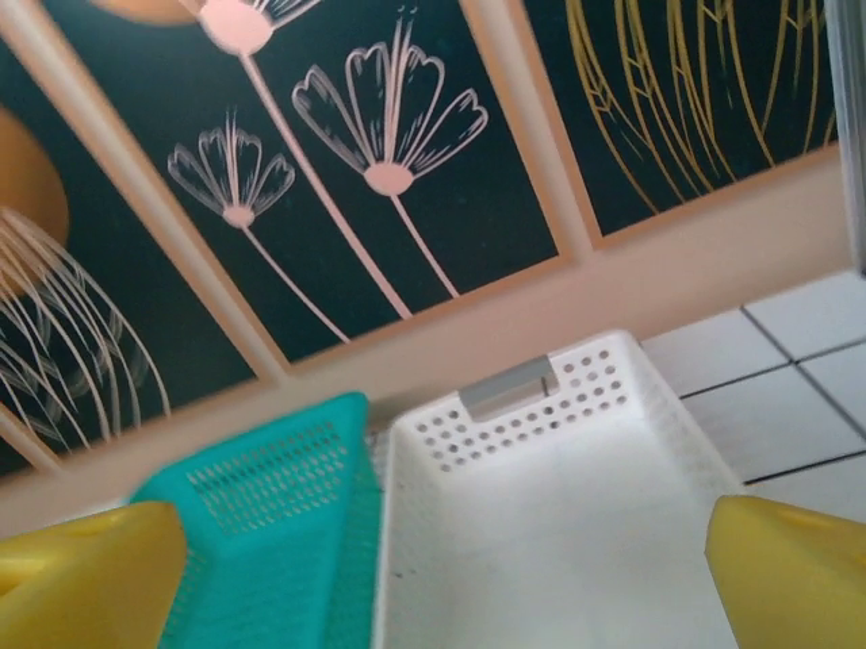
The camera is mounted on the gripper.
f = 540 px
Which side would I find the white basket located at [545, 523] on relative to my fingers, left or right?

Right

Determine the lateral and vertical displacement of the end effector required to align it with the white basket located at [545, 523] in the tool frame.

Right: 82 mm and down: 235 mm

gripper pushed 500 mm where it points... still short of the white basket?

No

